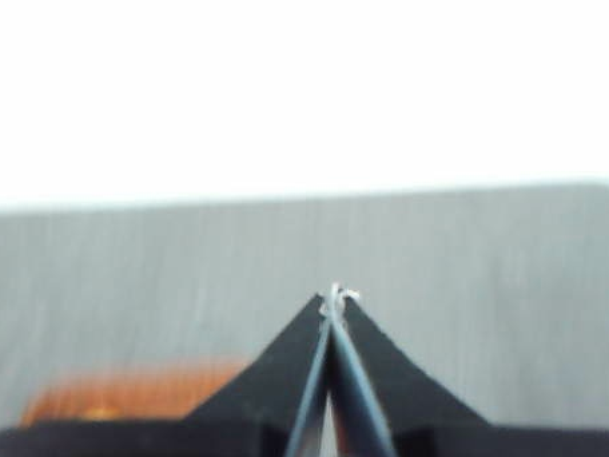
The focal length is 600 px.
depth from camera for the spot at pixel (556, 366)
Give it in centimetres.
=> Roughly 55.9 cm.
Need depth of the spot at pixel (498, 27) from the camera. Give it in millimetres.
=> Roughly 649 mm.
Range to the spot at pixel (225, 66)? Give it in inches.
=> Roughly 26.7 in.
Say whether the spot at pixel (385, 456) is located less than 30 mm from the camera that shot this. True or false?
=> False.
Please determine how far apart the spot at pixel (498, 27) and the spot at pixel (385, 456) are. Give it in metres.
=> Roughly 0.658 m.
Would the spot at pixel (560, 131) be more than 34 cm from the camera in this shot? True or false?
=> True.
